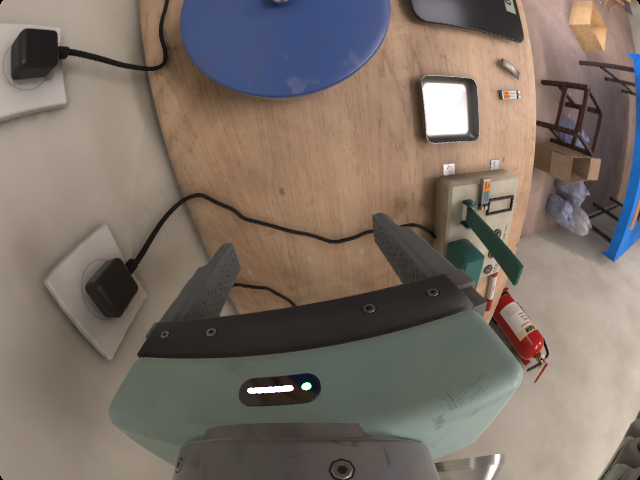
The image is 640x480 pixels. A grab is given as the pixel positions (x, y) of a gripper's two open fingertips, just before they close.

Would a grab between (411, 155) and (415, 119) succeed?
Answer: No

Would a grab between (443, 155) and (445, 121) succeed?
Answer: Yes

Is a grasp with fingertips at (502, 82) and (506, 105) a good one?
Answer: Yes

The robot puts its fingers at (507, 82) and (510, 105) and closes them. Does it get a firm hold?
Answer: Yes

